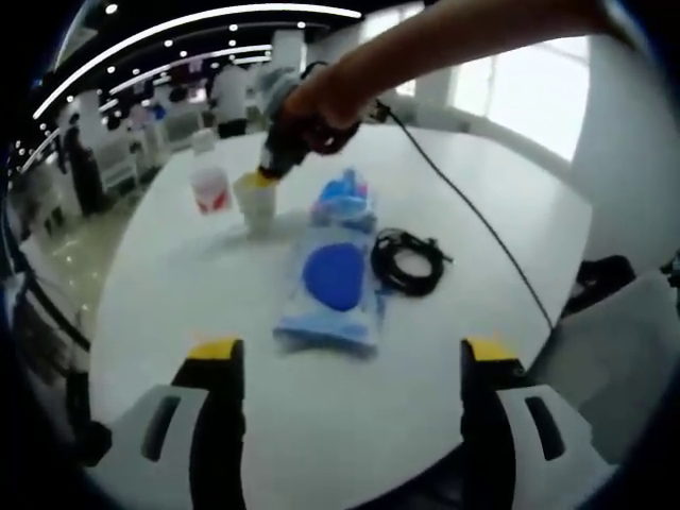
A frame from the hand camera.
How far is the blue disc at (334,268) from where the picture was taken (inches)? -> 11.3 inches.
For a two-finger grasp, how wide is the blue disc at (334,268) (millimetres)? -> 74 millimetres.
